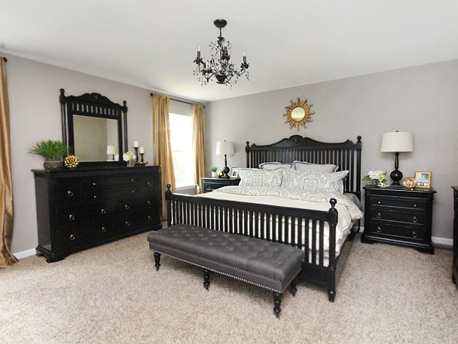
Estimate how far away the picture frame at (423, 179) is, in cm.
350.4
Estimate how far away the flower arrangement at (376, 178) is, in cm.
371.3
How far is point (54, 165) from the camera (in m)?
3.221
